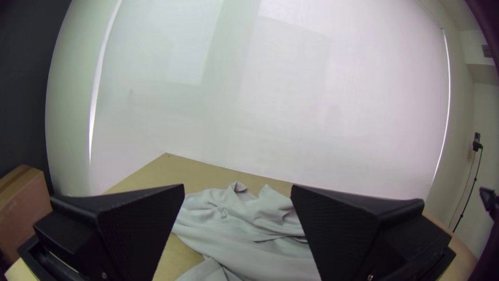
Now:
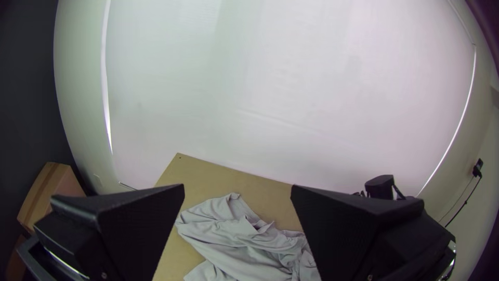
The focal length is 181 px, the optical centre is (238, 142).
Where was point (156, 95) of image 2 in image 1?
[150, 83]
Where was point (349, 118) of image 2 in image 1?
[350, 98]
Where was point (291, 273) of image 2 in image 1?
hidden
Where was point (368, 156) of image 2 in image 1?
[377, 140]
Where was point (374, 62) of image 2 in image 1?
[359, 44]
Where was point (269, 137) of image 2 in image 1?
[273, 124]
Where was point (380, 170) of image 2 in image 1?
[391, 158]
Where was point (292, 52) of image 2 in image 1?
[287, 36]
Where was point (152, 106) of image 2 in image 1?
[143, 96]
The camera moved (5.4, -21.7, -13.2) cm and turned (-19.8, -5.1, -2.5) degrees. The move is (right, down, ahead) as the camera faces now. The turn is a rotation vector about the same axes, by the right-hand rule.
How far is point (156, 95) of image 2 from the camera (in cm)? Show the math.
In image 1: (150, 83)
Lens distortion: too large to triangulate
Estimated depth ≈ 59.4 cm
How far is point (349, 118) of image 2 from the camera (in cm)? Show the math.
In image 1: (350, 98)
Lens distortion: too large to triangulate
Estimated depth ≈ 54.1 cm
